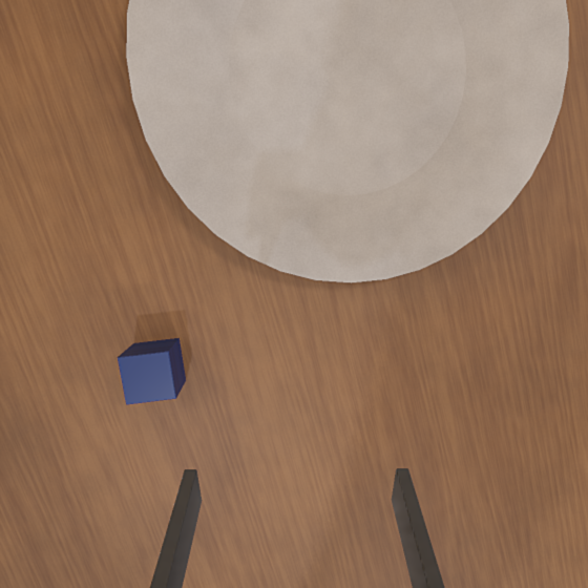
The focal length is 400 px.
Does the plate at 348,121 lie beyond 12 cm of the camera? Reply YES or NO.
=> YES.
Which is nearer to us in this shot, the spot at 491,85 or the spot at 466,389? Reply in plain English.
=> The spot at 491,85, by the look of it.
What's the front-to-back distance from the block at 152,371 to the spot at 64,458, relative to the camera? Reply in plain English.
=> Depth difference is 3.5 cm.
I want the one farther from the camera, the spot at 182,348 or the spot at 166,120. Reply in plain English.
=> I'd go with the spot at 182,348.
How far from the spot at 166,120 is the plate at 348,121? Reply in plain English.
=> Looks like 10.1 cm.
